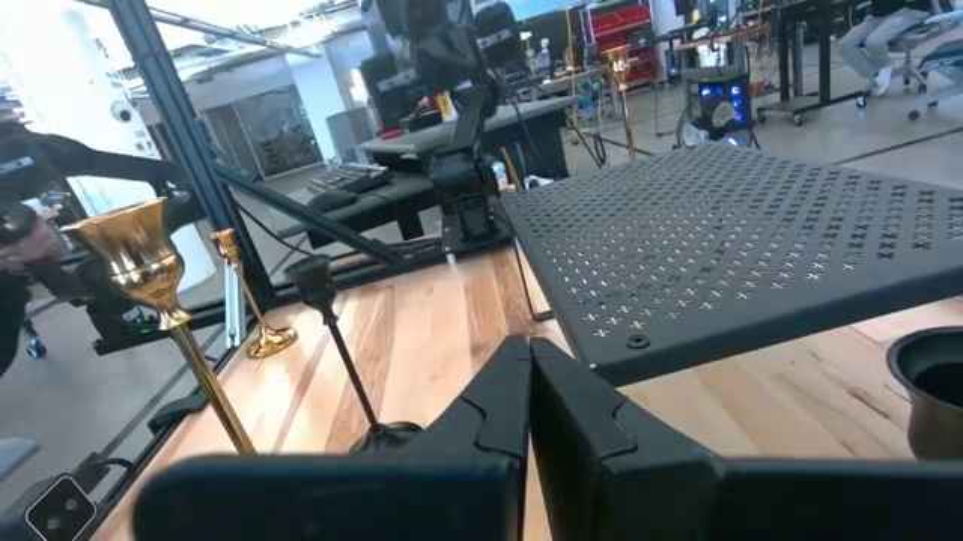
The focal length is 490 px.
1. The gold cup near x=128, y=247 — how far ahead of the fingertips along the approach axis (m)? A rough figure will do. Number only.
0.06
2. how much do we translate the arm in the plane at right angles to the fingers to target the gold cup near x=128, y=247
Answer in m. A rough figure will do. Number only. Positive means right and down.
(-0.13, -0.01)
